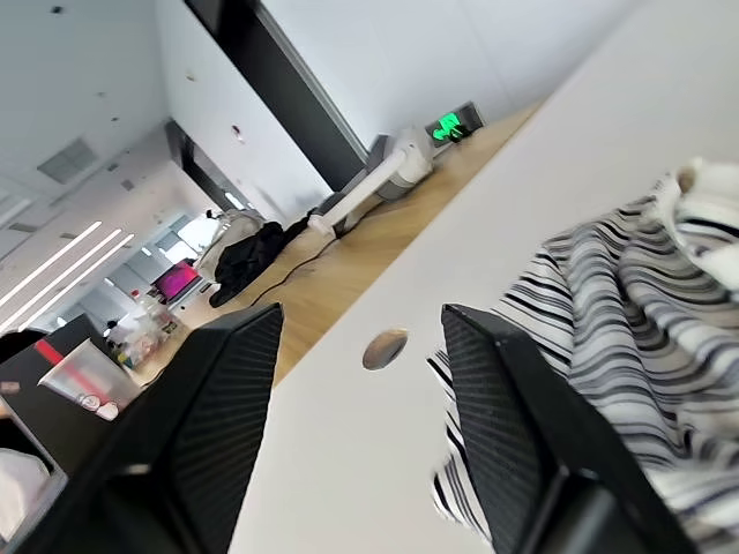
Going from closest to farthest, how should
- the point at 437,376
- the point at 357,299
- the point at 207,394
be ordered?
the point at 207,394, the point at 437,376, the point at 357,299

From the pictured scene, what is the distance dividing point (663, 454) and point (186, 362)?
0.492 ft

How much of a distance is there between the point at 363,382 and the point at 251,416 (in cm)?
21.5

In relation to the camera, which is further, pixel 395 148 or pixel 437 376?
pixel 395 148

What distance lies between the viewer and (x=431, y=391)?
0.745 feet

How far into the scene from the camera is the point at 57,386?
1.659 feet

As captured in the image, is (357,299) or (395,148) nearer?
(357,299)

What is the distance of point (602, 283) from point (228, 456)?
0.193 meters

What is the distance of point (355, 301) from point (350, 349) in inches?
3.99

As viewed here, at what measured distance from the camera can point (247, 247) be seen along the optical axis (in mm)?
1201

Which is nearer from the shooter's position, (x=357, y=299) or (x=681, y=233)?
(x=681, y=233)

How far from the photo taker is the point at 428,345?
26.4cm

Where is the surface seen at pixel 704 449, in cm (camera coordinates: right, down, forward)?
(10.9, 5.0, 11.3)

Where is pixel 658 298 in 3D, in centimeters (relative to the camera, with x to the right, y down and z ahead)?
(13.1, 0.1, 16.0)

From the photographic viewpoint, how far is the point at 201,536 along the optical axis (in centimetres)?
6.0

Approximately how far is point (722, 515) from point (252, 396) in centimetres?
13.8

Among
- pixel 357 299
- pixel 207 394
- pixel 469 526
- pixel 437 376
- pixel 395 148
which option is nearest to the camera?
pixel 207 394

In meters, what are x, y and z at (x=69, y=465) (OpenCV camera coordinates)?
(-0.460, 0.258, 0.526)

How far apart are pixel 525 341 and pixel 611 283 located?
0.147 meters

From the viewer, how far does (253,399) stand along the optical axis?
0.080 meters

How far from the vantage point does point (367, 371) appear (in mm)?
294

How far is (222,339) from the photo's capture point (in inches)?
2.77

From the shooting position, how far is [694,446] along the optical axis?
0.116 metres
